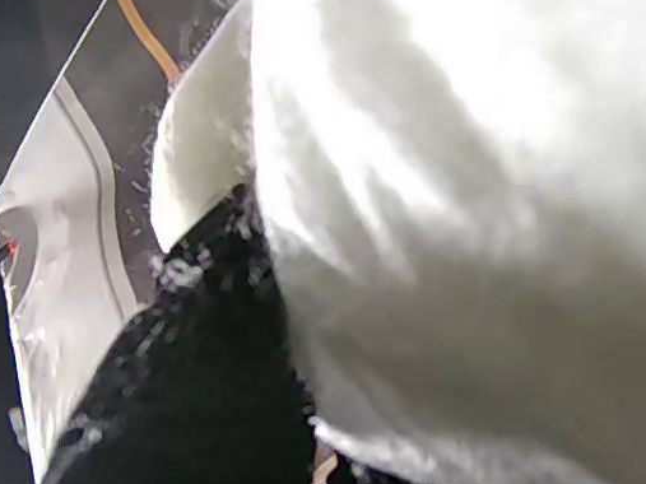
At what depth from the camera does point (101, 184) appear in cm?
104.4

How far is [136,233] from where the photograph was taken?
940mm

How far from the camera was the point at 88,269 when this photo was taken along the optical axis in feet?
3.291

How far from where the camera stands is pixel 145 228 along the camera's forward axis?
92.8 cm

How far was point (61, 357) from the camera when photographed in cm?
99.0

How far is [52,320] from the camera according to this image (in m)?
1.035

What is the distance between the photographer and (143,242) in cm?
92.4

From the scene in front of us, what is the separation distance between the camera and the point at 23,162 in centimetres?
123.9
